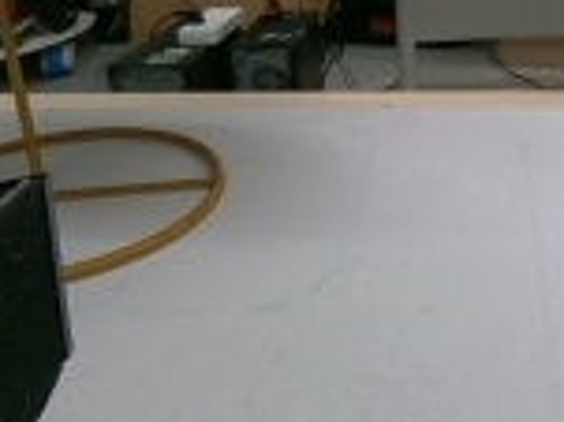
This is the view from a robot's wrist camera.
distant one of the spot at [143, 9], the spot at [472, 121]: The spot at [143, 9]
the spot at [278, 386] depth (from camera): 238 mm
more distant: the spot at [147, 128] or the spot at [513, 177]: The spot at [147, 128]
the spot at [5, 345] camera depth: 81 mm
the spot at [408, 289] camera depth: 277 mm
